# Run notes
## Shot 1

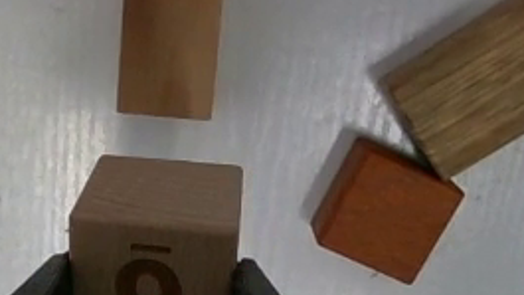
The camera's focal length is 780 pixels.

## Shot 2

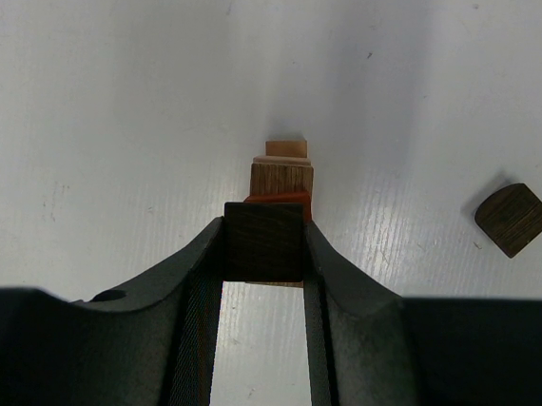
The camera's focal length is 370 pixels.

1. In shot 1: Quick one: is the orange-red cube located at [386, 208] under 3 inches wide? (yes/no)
Yes
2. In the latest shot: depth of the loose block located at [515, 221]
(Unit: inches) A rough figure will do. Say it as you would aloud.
Eight inches
